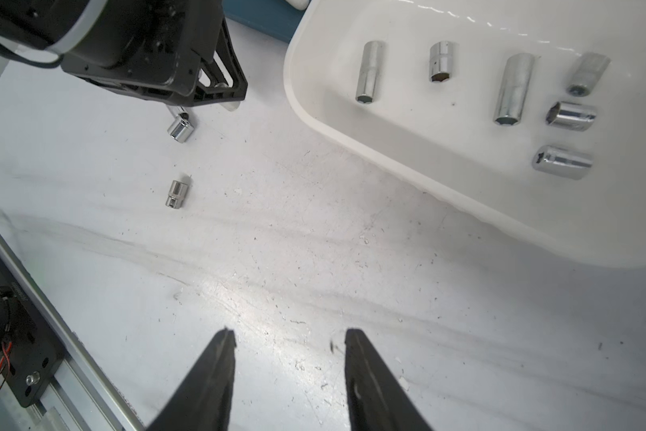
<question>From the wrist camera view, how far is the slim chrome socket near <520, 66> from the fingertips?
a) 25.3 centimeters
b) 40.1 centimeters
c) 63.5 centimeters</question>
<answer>a</answer>
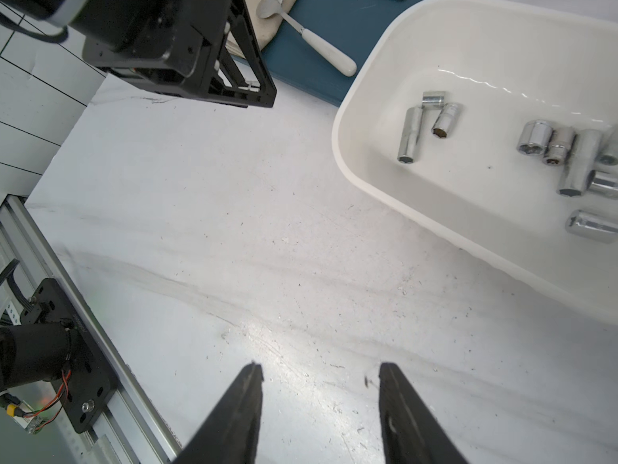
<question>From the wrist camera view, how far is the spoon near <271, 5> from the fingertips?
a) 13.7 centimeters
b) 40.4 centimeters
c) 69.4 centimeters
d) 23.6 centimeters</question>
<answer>b</answer>
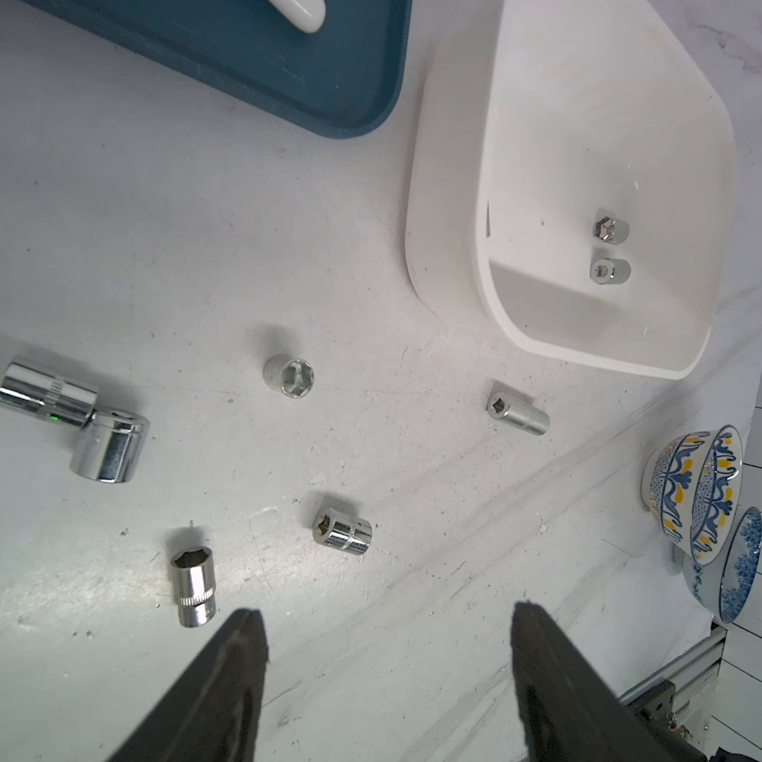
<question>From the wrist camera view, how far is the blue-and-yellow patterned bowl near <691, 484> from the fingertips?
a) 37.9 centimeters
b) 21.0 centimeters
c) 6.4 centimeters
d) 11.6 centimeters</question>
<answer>a</answer>
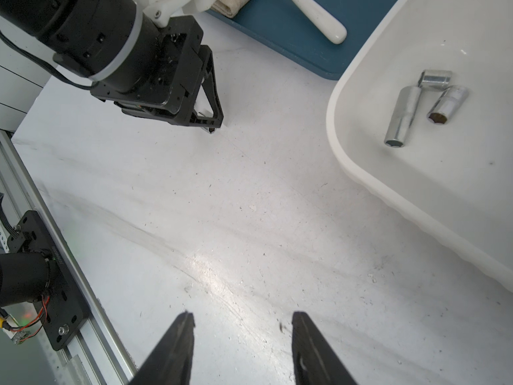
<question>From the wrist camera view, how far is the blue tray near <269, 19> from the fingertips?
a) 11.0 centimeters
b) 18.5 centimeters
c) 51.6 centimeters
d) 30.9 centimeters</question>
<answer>d</answer>
